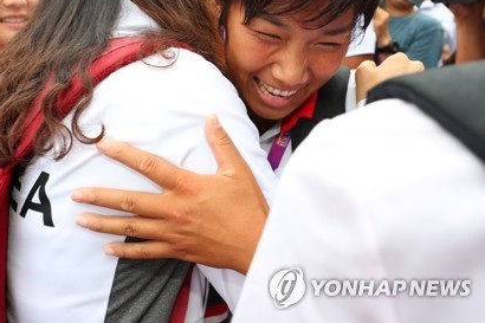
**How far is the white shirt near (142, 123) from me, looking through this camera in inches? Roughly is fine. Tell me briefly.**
I'd say 46 inches.

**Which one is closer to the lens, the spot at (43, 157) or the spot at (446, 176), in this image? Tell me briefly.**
Pretty sure it's the spot at (446, 176).

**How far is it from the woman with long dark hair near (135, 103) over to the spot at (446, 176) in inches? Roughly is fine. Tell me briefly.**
Somewhere around 19 inches.

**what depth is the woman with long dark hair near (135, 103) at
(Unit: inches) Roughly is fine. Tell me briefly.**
Maybe 46 inches.

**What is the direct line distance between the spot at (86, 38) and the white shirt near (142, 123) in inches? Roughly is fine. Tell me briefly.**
They're about 6 inches apart.

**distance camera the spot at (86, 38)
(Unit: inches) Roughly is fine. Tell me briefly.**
Around 49 inches.

